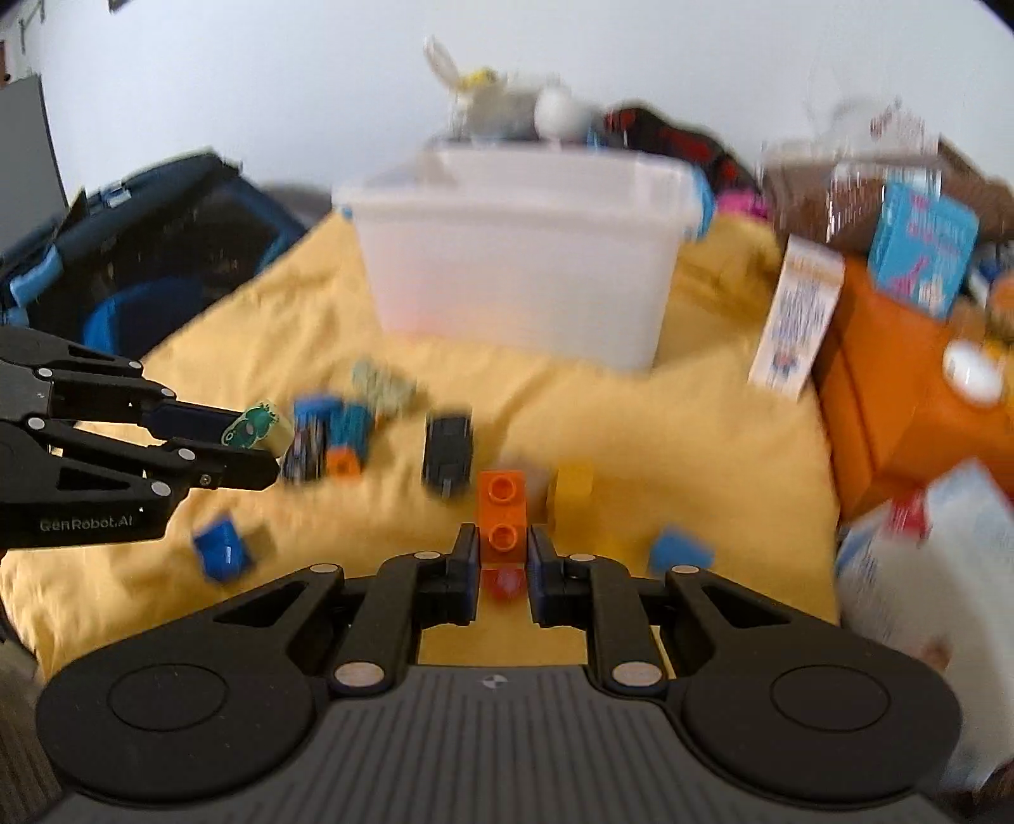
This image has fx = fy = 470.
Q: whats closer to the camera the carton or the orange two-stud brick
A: the orange two-stud brick
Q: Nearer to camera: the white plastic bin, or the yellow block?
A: The yellow block is closer to the camera.
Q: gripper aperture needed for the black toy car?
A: About 3 centimeters.
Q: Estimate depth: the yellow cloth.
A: I'd estimate 30 centimeters.
